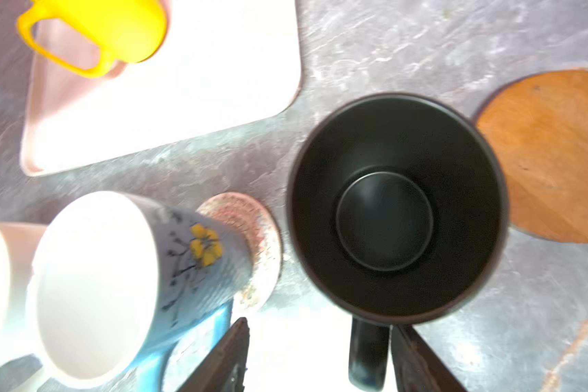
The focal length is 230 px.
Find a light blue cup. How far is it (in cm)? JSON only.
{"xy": [162, 259], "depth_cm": 10.1}
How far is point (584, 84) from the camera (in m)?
0.15
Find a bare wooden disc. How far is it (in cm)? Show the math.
Position in the image: (564, 126)
Edge pixels: (563, 71), (563, 241)
Apparent size = 241 − 71 = 170 px
Actual size ≈ 10.8 cm
Depth = focal length × actual size / apparent size = 230 × 10.8 / 170 = 14.6 cm
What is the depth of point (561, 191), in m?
0.15
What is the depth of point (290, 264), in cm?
19.8
